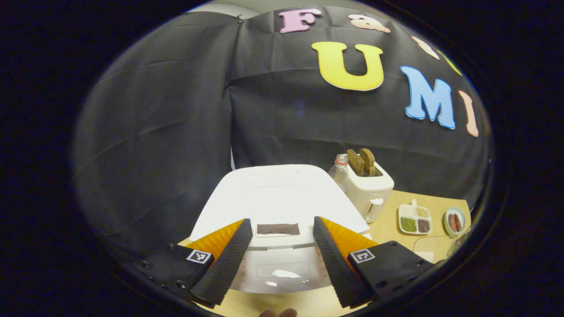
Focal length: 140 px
Can you tell how far the spot at pixel (331,223) is from the camera? A rough figure will do. Reply in plain English.

It's about 12 cm away.

distance from camera to the spot at pixel (367,243)? A rough figure will do. Reply in plain English.

Roughly 7 cm.

Could you estimate how far the spot at pixel (192,190) is from the camera? A rough figure will do. Reply in plain English.

Close to 56 cm.

Range to the spot at pixel (274,123)? A rough figure will do. Reply in plain English.

Its depth is about 62 cm.

